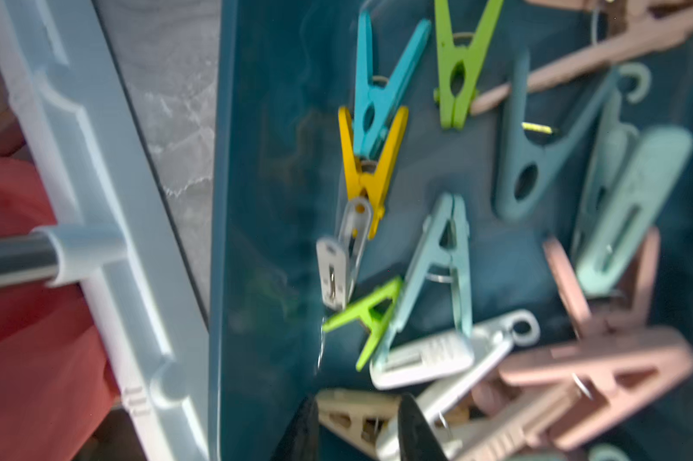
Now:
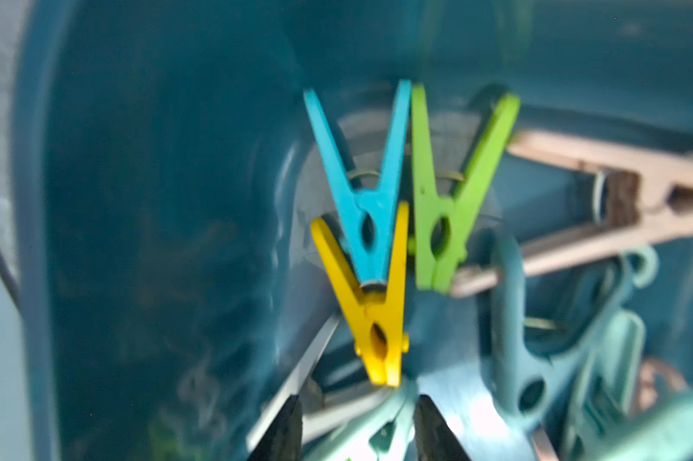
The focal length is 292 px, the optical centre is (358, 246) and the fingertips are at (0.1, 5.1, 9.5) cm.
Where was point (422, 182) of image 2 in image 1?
[442, 37]
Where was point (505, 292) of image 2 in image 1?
[514, 95]
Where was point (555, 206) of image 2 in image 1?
[561, 42]
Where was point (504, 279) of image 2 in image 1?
[513, 88]
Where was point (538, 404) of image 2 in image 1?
[531, 190]
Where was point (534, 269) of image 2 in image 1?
[539, 79]
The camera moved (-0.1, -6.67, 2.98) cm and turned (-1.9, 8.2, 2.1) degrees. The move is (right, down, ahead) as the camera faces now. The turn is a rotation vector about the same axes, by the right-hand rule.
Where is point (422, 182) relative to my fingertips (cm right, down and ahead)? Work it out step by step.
Same point in image 1: (442, 37)
Lens distortion: small, but non-square pixels can throw off triangulation
Depth by eye ≈ 8.4 cm
Right of the camera = (x - centre x) · depth / focal length = (422 - 358) · 8.4 / 292 = 1.8 cm
Down from the camera = (y - centre y) · depth / focal length = (182 - 246) · 8.4 / 292 = -1.8 cm
From the fingertips = (right, down, depth) - fingertips = (1.8, -1.8, 8.4) - (0.1, 5.1, 9.5) = (1.7, -6.9, -1.1) cm
If I closed now, would that point be between the fingertips? no
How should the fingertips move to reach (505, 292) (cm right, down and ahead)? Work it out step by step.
Same point in image 1: (514, 95)
Lens distortion: small
Corrected for the turn = (514, 95) rotated by (1.9, -8.2, -2.1) degrees = (461, 88)
Disparity in y = 88 - 292 = -204 px
Pixels from centre = 88 - 246 = -158 px
Depth = (focal length · move down - pixels from centre · move ahead) / disparity = (292 · (-6.67) - (-158) · 2.98) / (-204) = (-1947.64 - (-470.84)) / (-204) = -1476.8 / (-204) = 7.2 cm
Right of the camera = (x - centre x) · depth / focal length = (505 - 358) · 7.2 / 292 = 3.6 cm
Down from the camera = (y - centre y) · depth / focal length = (292 - 246) · 7.2 / 292 = 1.1 cm
From the fingertips = (right, down, depth) - fingertips = (3.6, 1.1, 7.2) - (0.1, 5.1, 9.5) = (3.5, -4.0, -2.3) cm
If I closed now, would that point be between the fingertips? no
